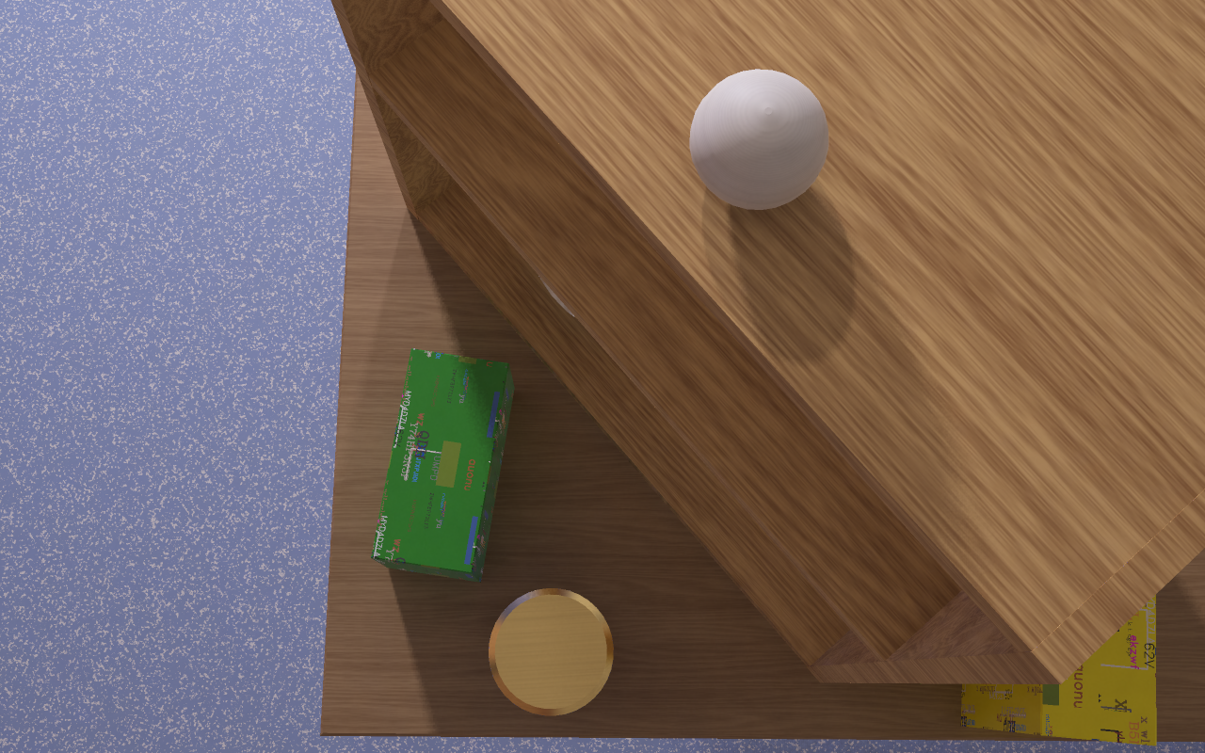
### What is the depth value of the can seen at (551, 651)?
776 millimeters

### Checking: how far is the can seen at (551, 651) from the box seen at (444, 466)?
139 millimeters

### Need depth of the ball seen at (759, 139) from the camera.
433 millimeters

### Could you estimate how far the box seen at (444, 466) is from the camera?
835 millimeters

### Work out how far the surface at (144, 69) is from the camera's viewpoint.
1650 millimeters

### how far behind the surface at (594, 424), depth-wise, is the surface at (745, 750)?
558 millimeters

